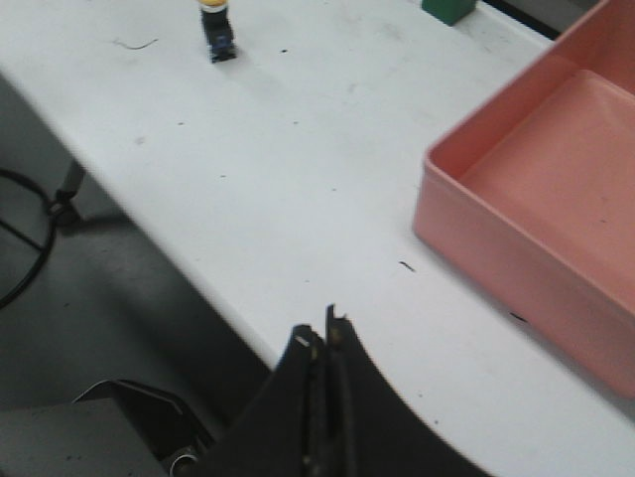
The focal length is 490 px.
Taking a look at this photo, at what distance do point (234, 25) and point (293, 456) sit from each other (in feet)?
1.913

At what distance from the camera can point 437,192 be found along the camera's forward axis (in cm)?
36.4

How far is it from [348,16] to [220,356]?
797 millimetres

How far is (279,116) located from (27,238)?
0.991 metres

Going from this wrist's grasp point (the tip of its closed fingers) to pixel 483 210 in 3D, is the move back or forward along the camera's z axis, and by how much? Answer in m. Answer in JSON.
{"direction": "forward", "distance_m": 0.220}

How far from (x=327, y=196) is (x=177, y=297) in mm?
823

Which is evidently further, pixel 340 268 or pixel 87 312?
pixel 87 312

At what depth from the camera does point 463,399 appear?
1.207ft

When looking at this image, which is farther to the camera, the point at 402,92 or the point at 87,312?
the point at 87,312

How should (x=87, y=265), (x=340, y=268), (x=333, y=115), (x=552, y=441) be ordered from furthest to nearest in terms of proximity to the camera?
(x=87, y=265)
(x=333, y=115)
(x=340, y=268)
(x=552, y=441)

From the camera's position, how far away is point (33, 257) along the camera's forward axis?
48.14 inches

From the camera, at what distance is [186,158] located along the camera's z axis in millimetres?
475

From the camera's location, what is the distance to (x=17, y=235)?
1211 mm

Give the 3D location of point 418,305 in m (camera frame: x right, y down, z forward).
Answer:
(0.086, 0.065, 0.405)

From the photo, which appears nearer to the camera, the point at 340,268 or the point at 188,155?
the point at 340,268

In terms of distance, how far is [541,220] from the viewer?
0.444 m

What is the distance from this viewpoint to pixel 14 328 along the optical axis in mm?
1135

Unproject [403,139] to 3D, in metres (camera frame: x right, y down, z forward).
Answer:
(0.090, -0.088, 0.496)

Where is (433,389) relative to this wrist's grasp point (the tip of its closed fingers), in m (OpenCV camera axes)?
(0.087, 0.090, 0.255)

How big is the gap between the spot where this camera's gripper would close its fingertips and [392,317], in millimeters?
293

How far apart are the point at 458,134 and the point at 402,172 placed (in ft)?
0.328

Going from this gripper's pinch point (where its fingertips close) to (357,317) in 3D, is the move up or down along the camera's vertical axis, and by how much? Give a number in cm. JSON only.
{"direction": "down", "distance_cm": 4.2}

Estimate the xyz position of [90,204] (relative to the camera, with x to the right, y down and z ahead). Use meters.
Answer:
(-0.592, -0.060, 1.302)

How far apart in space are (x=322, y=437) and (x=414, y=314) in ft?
1.082

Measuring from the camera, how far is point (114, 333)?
1134 mm

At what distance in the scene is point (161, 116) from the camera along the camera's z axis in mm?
501

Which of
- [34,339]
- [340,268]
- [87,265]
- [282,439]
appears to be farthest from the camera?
[87,265]
